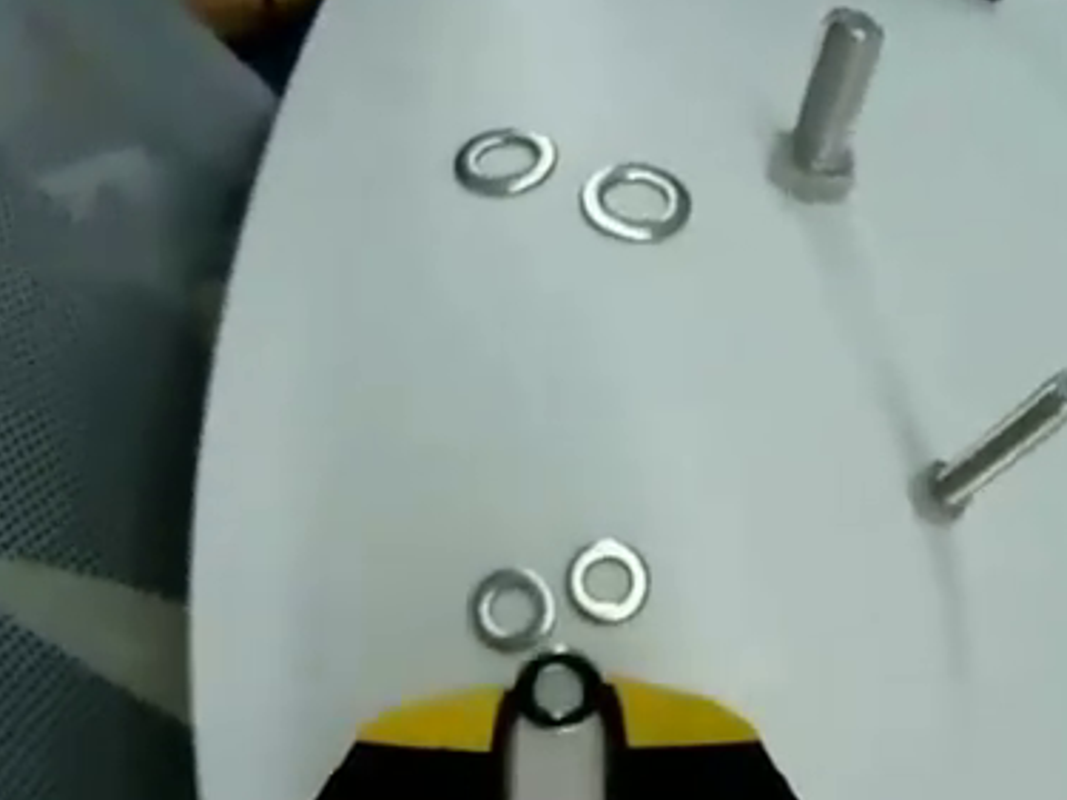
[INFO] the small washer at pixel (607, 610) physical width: 1.8 centimetres
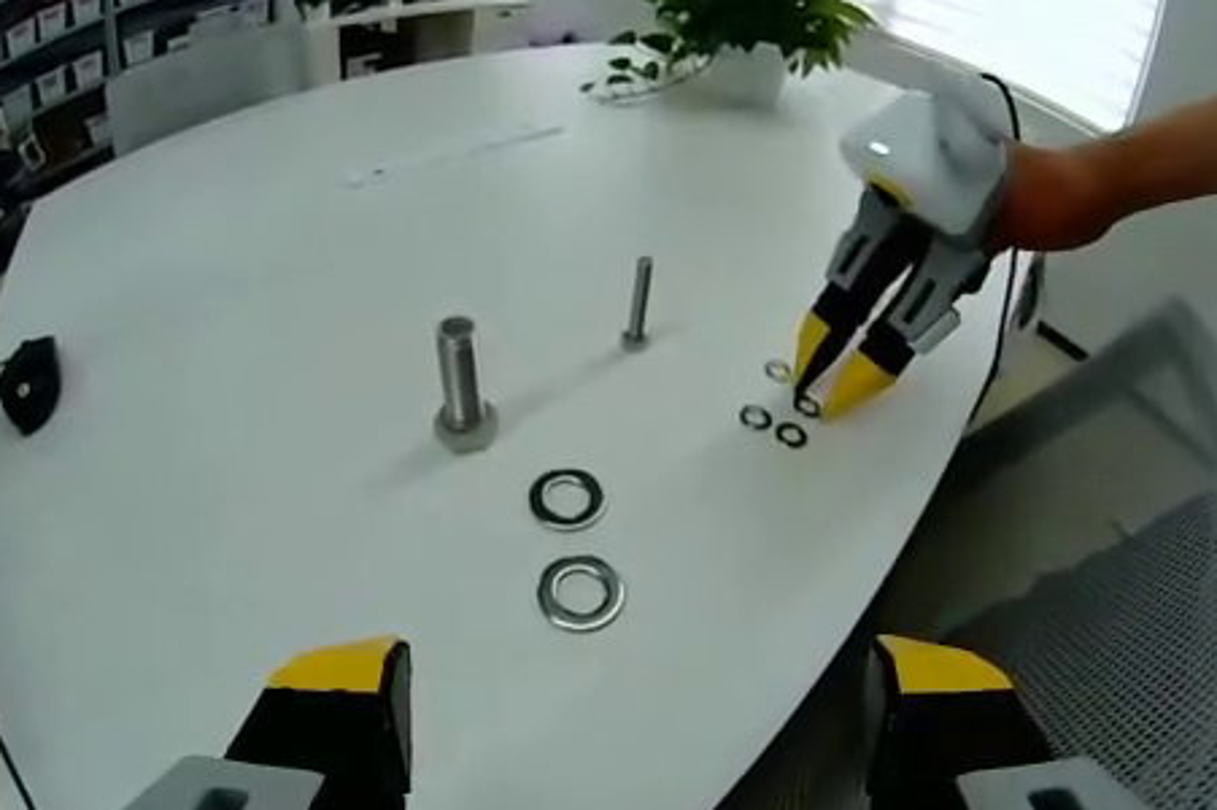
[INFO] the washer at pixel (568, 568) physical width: 3.7 centimetres
